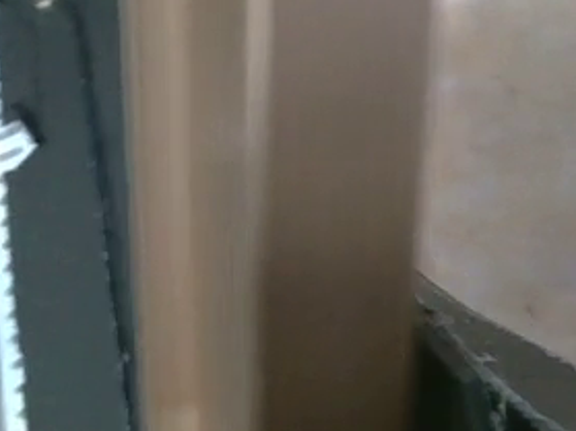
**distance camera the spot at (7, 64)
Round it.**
Close to 43 centimetres.

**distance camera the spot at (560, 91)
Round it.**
Close to 32 centimetres.

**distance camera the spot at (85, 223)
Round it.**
Close to 39 centimetres.

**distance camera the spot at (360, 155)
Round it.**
Close to 9 centimetres.

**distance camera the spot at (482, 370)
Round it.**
Close to 10 centimetres.

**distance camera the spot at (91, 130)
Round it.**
Close to 40 centimetres.

